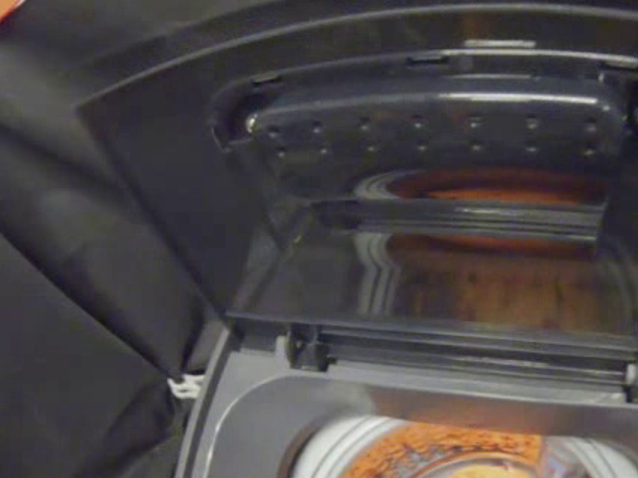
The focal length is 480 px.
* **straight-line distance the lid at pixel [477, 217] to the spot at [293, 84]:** 0.101 meters
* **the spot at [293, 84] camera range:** 0.184 meters
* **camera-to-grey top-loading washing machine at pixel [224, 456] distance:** 0.291 meters
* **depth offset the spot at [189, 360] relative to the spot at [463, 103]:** 0.958 meters
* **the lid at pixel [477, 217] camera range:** 0.197 meters
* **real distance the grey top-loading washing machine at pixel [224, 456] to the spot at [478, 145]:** 0.268 meters
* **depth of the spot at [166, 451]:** 1.135 meters
